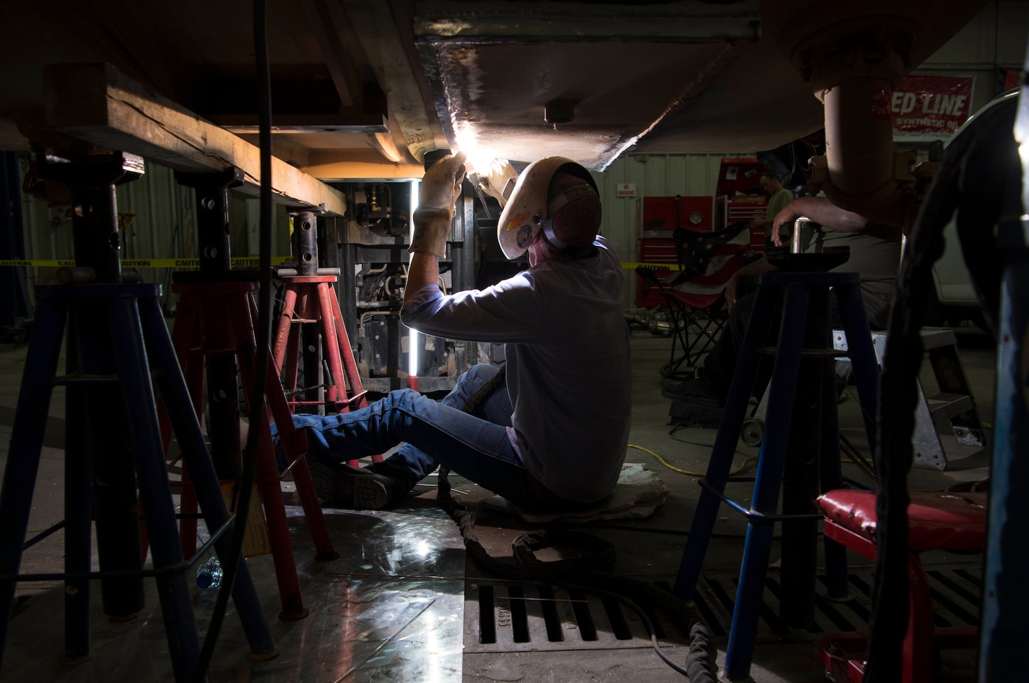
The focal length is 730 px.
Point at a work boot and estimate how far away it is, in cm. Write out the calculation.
Pixel: (351, 486)
Edge pixels: (311, 475), (396, 496)
Size in the image = √((396 - 311)² + (496 - 475)²) = 88 px
Actual size ≈ 23.4 cm
Depth = focal length × actual size / size in the image = 730 × 23.4 / 88 = 194.1 cm
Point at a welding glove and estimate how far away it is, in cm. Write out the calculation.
Pixel: (437, 205)
Edge pixels: (424, 252), (450, 155)
Size in the image = √((450 - 424)² + (252 - 155)²) = 100 px
Actual size ≈ 25.2 cm
Depth = focal length × actual size / size in the image = 730 × 25.2 / 100 = 184.0 cm
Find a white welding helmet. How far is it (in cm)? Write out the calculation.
Pixel: (537, 205)
Edge pixels: (502, 250), (573, 160)
Size in the image = √((573 - 502)² + (250 - 160)²) = 115 px
Actual size ≈ 27.6 cm
Depth = focal length × actual size / size in the image = 730 × 27.6 / 115 = 175.2 cm
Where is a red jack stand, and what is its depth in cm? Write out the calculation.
Pixel: (217, 346)
Edge pixels: (180, 173), (298, 618)
Size in the image = √((298 - 180)² + (618 - 173)²) = 460 px
Actual size ≈ 92.2 cm
Depth = focal length × actual size / size in the image = 730 × 92.2 / 460 = 146.3 cm
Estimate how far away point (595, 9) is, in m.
1.102
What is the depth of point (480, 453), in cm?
178.1
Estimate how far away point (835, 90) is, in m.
1.317
